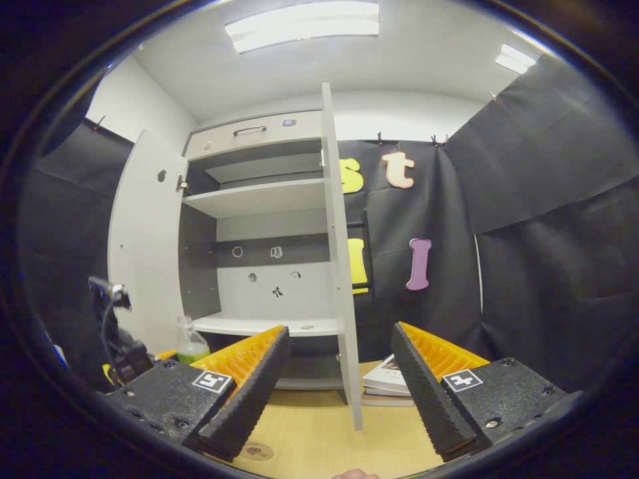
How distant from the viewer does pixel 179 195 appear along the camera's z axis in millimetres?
560

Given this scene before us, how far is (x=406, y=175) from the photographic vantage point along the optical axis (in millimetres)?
1063

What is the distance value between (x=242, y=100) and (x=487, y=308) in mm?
2641

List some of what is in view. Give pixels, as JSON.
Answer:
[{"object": "round coaster", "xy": [257, 452]}, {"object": "bottle", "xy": [190, 342]}]

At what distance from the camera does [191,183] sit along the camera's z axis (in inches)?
24.45

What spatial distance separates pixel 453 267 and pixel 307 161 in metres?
0.906

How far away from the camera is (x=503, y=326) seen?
0.666 m

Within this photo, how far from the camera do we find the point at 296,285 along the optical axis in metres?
0.777

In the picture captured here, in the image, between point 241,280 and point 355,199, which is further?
point 355,199

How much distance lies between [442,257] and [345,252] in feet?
2.953

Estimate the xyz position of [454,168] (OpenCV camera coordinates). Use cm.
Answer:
(78.2, -48.2, 100.1)

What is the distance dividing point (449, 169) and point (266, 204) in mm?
1033

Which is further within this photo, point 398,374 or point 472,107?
point 472,107

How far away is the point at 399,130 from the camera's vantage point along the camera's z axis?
1205mm

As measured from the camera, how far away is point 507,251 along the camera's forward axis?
695 mm

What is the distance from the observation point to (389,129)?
3.979 ft

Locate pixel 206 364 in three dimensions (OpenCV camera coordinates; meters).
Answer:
(-0.062, 0.074, 0.083)
